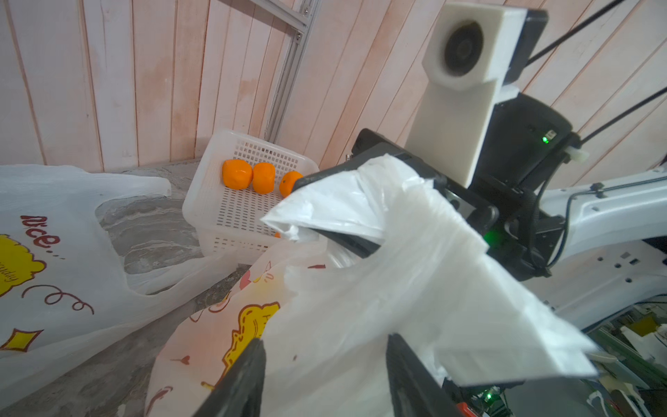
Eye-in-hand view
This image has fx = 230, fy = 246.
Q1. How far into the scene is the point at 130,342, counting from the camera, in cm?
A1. About 27.8cm from the camera.

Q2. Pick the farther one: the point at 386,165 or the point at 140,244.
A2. I think the point at 140,244.

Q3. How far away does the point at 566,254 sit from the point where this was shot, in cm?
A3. Somewhere near 25.5cm.

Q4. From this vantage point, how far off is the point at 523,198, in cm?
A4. Somewhere near 19.4cm.

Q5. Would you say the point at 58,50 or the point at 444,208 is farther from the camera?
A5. The point at 58,50, by depth.

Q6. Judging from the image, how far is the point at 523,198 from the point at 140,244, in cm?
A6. About 50.2cm.

